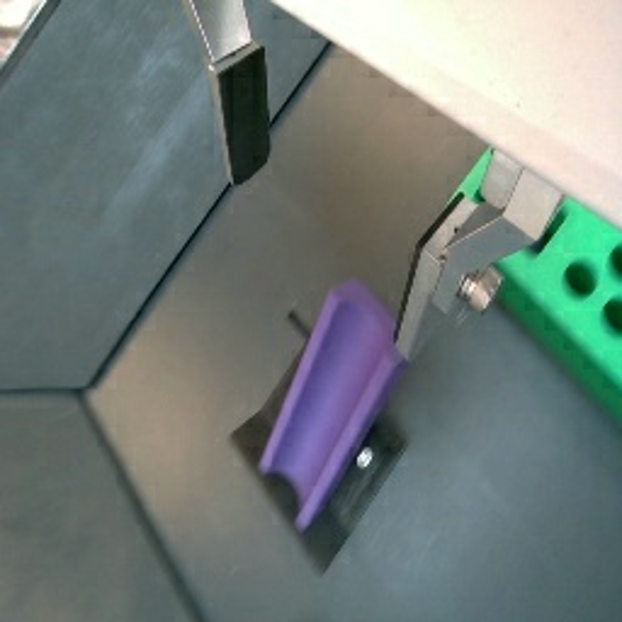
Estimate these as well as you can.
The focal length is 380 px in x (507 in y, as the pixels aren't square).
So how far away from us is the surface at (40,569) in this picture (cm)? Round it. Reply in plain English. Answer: The surface at (40,569) appears at a camera distance of 34cm.
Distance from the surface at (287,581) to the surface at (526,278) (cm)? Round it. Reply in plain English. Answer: The distance from the surface at (526,278) to the surface at (287,581) is 28cm.
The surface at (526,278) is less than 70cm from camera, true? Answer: Yes.
